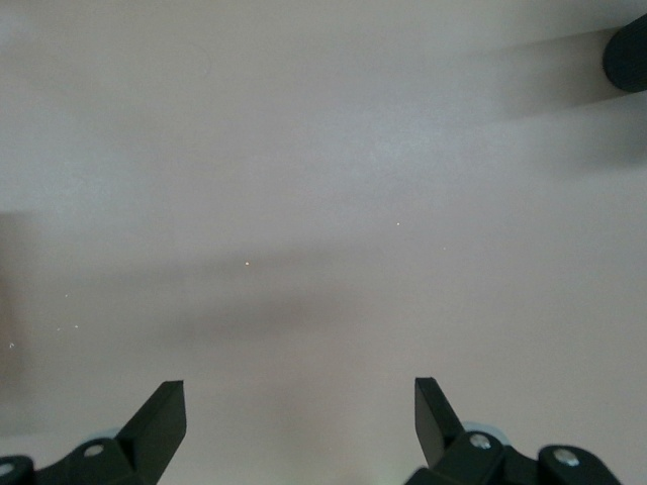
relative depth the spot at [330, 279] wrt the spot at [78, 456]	52.0 centimetres.
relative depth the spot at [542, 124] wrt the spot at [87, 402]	-9.7 centimetres.
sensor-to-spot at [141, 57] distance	58.5 centimetres.
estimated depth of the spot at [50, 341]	65.8 centimetres.
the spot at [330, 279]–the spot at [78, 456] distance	52.5 centimetres.
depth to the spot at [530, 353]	62.6 centimetres.
